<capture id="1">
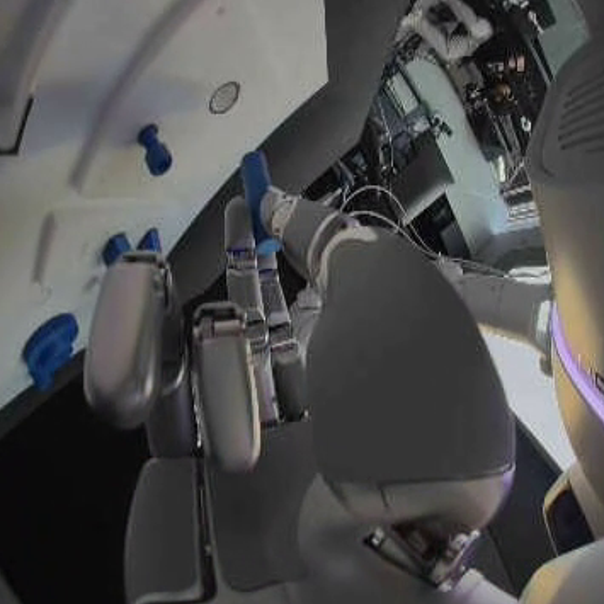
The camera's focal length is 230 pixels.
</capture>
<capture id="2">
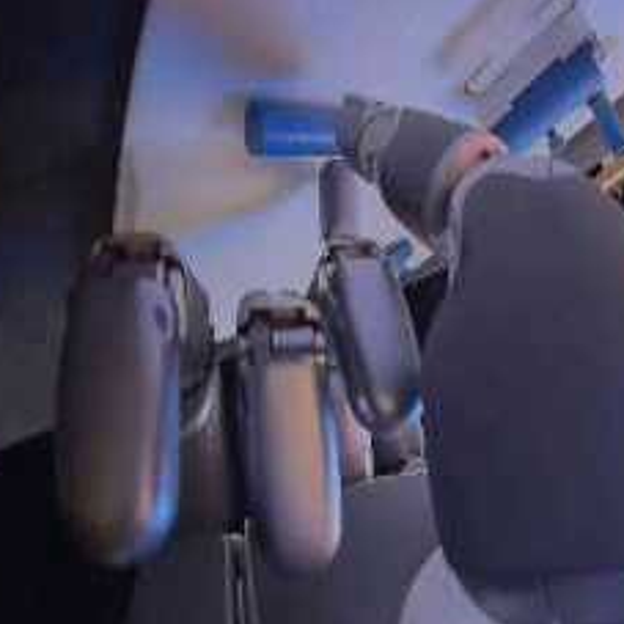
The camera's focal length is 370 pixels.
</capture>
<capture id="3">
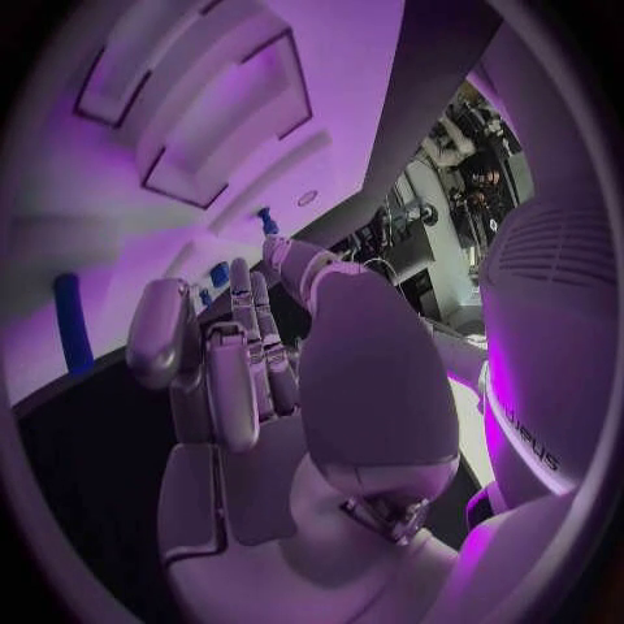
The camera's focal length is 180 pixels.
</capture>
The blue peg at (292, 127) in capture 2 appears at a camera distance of 11.9 cm.
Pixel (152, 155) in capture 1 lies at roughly 9.3 cm from the camera.
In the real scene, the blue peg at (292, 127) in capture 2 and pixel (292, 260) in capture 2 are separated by 12.6 cm, point to point.
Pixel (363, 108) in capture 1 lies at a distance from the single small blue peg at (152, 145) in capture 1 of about 37.0 cm.
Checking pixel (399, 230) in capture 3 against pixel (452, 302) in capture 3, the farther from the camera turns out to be pixel (452, 302) in capture 3.
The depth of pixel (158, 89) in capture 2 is 9.5 cm.
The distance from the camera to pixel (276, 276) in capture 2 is 25.3 cm.
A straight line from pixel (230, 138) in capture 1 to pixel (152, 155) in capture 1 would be 8.5 cm long.
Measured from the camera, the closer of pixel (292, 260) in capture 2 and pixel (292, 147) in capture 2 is pixel (292, 147) in capture 2.
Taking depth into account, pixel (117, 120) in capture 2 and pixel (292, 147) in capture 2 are 5.7 cm apart.
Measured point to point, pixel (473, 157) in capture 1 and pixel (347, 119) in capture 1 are 299.5 cm apart.
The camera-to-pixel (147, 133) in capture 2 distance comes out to 10.6 cm.
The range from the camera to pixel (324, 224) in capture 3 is 31.5 cm.
